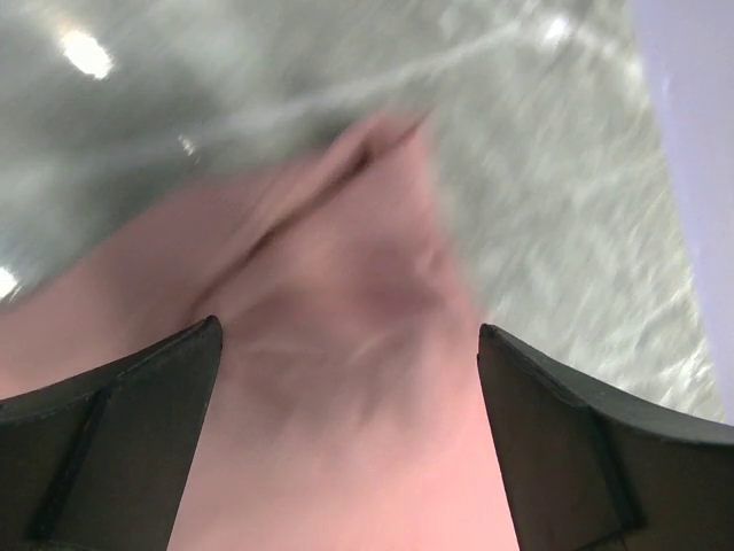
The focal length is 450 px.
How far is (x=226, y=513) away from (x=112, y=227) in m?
0.13

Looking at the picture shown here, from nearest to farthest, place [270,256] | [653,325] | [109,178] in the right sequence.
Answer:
[109,178] < [270,256] < [653,325]

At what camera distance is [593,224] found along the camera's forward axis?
0.24 metres

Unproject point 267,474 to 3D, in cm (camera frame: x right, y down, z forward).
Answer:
(-4.3, 8.7, 19.9)

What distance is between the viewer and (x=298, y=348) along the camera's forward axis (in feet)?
0.61

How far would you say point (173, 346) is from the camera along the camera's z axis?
11.7 centimetres

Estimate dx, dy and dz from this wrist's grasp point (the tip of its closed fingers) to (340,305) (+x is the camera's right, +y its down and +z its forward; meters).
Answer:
(-0.005, -0.006, 0.038)

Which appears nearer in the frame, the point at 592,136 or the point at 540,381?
the point at 540,381

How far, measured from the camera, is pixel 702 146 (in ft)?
0.78

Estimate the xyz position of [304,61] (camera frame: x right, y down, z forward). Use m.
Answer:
(-0.020, -0.073, 0.150)

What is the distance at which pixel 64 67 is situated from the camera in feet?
0.40

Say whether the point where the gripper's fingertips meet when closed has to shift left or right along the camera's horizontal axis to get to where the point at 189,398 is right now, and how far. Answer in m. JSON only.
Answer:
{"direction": "left", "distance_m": 0.043}

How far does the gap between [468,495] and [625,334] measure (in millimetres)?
144

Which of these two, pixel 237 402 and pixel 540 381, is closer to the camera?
pixel 540 381

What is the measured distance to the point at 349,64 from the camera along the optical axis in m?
0.16

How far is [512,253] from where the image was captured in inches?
8.68

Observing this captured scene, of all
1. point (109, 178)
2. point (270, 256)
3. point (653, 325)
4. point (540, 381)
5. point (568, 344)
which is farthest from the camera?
point (653, 325)

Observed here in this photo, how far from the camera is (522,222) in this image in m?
0.22

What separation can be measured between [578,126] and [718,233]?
0.14 metres

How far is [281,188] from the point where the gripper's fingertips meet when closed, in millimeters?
56

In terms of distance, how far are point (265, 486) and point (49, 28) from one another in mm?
184

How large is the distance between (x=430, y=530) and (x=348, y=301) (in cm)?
16.6

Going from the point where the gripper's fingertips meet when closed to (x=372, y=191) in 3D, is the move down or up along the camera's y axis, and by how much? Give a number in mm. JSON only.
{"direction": "up", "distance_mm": 52}

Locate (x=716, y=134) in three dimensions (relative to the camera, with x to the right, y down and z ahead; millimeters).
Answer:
(179, -73, 227)

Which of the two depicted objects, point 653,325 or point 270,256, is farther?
point 653,325

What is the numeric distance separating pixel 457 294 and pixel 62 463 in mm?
170

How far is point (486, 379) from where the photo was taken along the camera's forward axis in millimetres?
138
